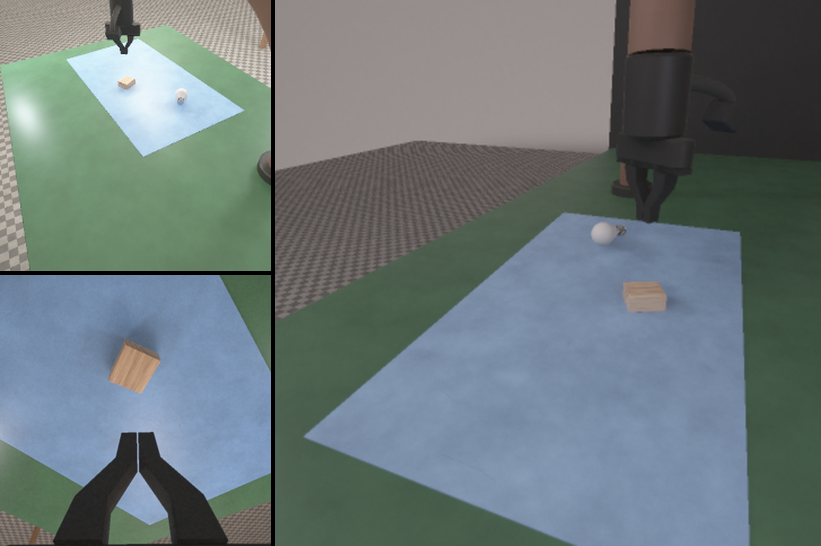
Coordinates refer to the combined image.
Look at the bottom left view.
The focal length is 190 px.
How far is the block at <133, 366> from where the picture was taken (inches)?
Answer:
7.1
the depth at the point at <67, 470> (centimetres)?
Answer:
30.3
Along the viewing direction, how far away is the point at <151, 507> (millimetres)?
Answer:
374
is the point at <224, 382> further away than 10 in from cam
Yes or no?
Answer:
No.
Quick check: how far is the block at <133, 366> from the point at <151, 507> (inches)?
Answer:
11.5
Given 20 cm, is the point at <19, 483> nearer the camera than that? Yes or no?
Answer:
No.
